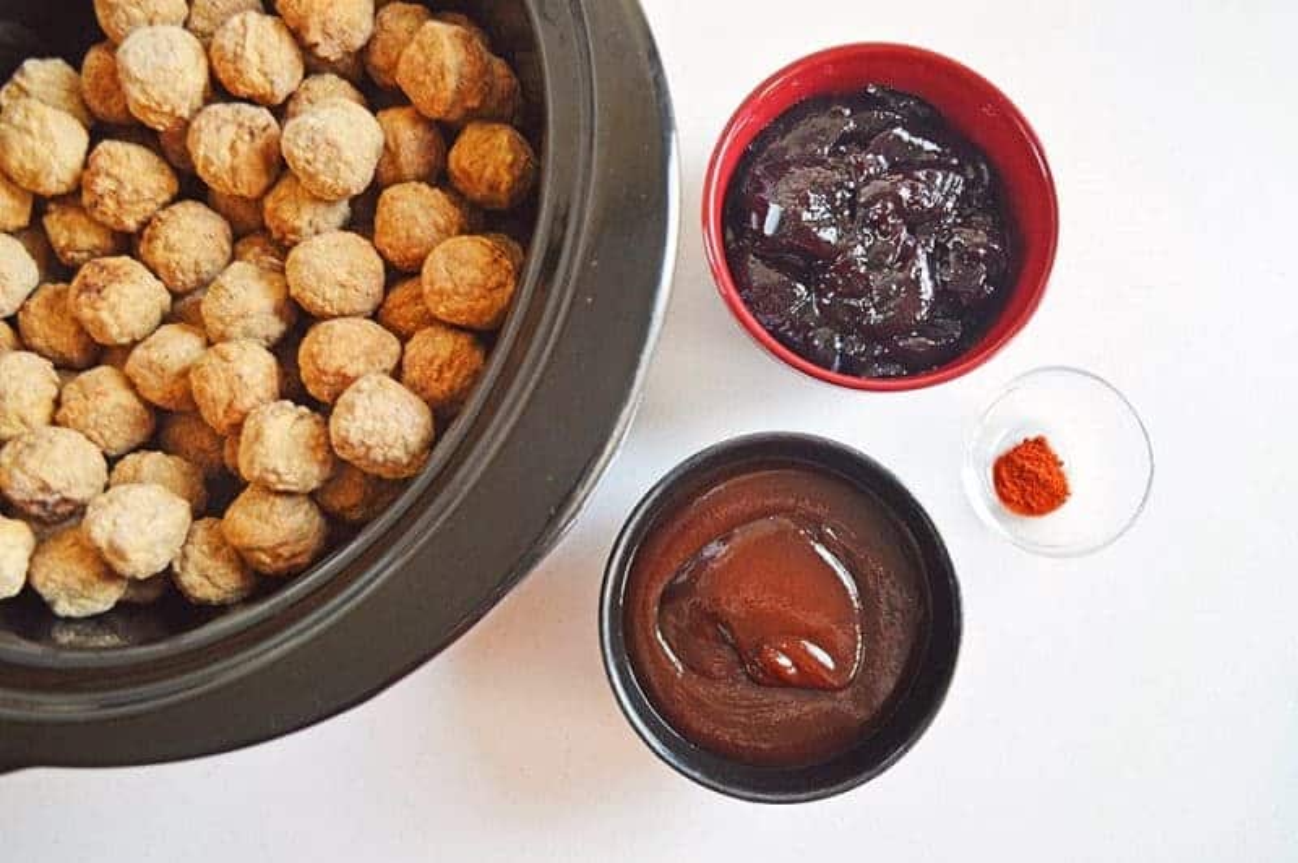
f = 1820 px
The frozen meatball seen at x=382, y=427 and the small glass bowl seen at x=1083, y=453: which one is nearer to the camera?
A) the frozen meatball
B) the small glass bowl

A

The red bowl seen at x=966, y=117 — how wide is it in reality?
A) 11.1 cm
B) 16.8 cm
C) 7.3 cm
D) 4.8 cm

A

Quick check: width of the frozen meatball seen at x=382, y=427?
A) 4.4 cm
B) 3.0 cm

B

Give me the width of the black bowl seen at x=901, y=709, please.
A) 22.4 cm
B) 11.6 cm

B

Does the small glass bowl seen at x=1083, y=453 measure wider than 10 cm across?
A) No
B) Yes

A

